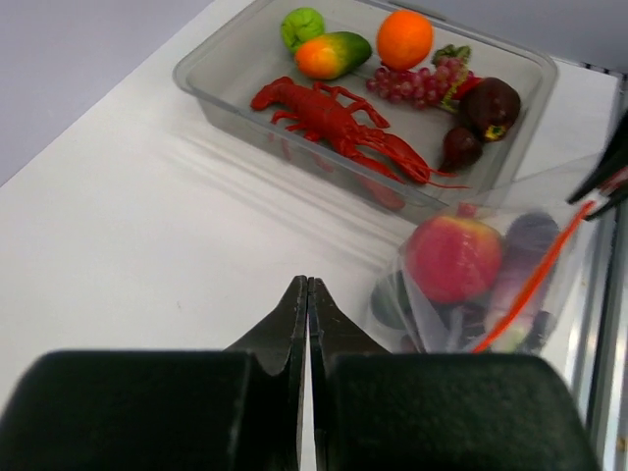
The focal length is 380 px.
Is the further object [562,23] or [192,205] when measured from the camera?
[562,23]

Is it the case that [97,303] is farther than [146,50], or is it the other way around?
[146,50]

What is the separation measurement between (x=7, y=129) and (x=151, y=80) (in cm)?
21.0

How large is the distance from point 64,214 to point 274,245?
0.884 feet

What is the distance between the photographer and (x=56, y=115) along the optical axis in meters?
0.524

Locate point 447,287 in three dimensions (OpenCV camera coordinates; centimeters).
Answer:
(10.4, 3.8, 30.1)

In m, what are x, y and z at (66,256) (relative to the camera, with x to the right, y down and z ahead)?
(-0.293, 0.021, 0.446)

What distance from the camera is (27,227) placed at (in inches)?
18.32

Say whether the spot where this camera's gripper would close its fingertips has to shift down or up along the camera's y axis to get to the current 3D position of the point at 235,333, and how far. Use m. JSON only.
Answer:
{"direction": "down", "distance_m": 0.080}

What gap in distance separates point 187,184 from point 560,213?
41.5cm

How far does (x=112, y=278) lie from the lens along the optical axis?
0.433m

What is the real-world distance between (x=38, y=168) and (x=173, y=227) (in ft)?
0.722

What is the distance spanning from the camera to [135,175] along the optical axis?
1.660 ft

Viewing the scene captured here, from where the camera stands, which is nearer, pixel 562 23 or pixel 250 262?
pixel 250 262

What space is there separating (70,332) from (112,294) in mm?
54

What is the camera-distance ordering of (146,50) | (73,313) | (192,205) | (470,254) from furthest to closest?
(146,50)
(192,205)
(73,313)
(470,254)

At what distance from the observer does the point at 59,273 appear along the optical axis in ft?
1.428

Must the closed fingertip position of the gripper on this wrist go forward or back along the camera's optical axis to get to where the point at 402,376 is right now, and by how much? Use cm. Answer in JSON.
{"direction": "back", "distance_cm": 11.6}

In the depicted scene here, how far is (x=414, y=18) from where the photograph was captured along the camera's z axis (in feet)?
1.649

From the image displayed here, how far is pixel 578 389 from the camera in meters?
0.381

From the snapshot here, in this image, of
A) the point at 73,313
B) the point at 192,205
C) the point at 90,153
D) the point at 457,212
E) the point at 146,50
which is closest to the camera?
the point at 457,212

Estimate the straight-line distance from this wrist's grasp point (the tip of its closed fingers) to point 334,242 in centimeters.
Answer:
30.9

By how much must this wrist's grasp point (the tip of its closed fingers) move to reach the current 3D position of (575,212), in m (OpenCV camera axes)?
(0.167, -0.036, 0.091)

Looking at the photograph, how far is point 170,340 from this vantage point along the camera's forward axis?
0.398m

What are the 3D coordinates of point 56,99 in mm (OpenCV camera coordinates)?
(-353, -190, 516)

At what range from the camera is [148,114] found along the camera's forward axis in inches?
22.12

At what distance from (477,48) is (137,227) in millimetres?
509
